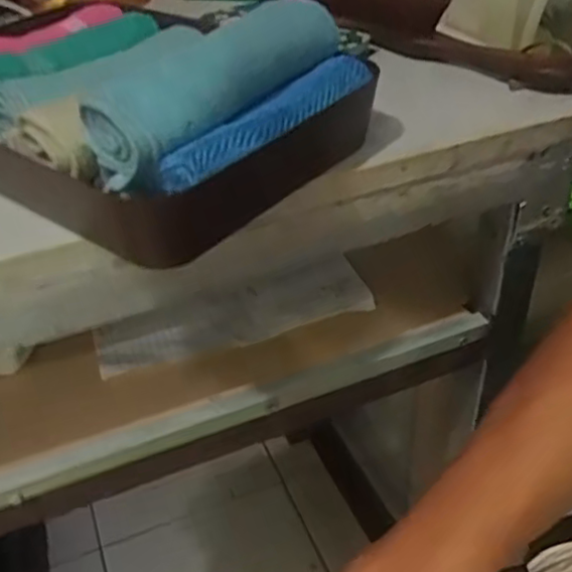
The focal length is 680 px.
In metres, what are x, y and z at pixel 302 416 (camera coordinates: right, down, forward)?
(0.012, 0.091, 0.475)

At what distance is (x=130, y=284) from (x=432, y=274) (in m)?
0.278

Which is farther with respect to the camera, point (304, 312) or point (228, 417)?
point (304, 312)

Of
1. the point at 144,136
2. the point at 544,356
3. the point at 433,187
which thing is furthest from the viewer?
the point at 433,187

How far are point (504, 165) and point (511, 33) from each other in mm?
176

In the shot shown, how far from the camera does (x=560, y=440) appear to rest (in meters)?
0.307

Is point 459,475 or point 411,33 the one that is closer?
point 459,475

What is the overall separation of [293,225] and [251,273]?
37 mm

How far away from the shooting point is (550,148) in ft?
1.384

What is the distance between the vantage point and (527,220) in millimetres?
448

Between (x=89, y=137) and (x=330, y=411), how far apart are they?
26.0 centimetres

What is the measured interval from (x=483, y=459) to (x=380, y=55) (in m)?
0.321

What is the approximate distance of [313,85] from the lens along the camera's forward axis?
358 mm

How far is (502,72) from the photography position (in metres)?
0.446

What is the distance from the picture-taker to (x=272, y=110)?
339mm

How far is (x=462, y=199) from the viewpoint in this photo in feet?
1.363

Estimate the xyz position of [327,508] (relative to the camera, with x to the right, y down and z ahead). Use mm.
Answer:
(68, 361, 1104)

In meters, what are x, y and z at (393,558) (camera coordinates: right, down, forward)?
(0.047, 0.120, 0.299)

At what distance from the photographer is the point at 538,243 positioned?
0.480m

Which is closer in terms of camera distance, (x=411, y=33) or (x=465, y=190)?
(x=465, y=190)

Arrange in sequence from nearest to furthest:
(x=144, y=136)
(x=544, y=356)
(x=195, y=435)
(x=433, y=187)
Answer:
(x=144, y=136) < (x=544, y=356) < (x=433, y=187) < (x=195, y=435)

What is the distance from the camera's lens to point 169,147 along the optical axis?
11.65 inches

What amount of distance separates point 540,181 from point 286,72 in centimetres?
18.5
